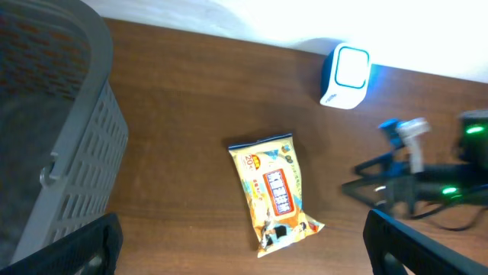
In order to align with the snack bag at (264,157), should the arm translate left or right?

Right.

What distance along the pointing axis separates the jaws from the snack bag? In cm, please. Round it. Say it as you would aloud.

Thirty-six centimetres.

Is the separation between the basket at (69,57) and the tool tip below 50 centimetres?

Yes.

